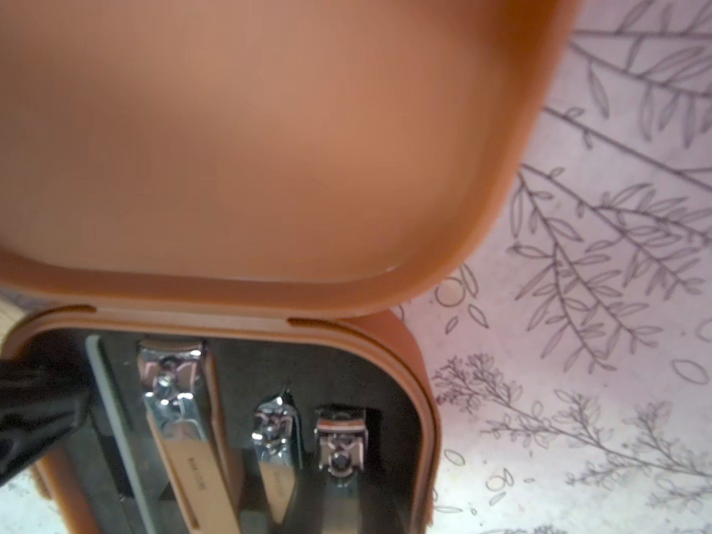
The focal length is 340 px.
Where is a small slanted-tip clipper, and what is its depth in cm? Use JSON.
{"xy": [279, 450], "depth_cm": 8.9}
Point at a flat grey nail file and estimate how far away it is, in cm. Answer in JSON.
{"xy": [118, 435], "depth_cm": 9.1}
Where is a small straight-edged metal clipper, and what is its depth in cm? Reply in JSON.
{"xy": [339, 446], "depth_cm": 8.6}
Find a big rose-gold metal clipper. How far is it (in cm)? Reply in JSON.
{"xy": [187, 446], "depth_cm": 8.5}
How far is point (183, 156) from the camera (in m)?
0.070
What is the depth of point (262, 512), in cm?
10.1
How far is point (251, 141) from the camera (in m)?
0.068
